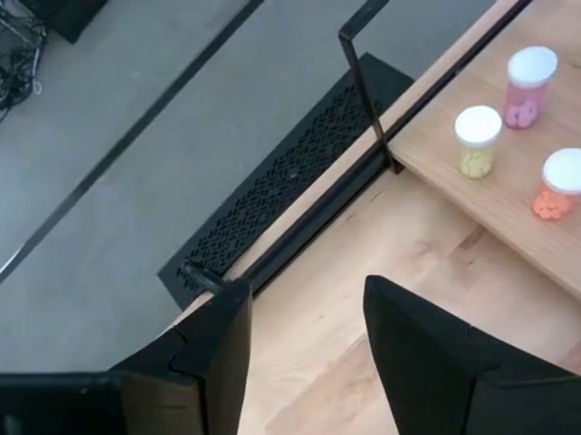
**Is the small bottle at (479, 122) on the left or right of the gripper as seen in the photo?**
Right.

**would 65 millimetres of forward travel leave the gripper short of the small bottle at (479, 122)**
Yep.

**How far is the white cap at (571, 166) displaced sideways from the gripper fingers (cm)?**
Right: 16 centimetres.

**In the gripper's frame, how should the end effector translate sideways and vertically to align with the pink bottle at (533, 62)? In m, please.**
Right: 0.15 metres and up: 0.07 metres.

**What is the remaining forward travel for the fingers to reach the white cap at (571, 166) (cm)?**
Approximately 12 centimetres.

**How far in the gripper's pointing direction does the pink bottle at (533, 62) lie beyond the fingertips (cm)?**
Approximately 17 centimetres.

